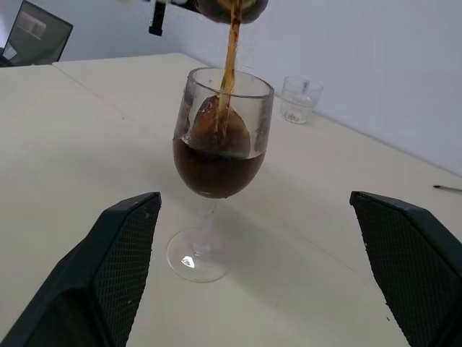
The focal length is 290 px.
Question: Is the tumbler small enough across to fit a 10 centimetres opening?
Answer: yes

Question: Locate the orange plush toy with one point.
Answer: orange plush toy not visible

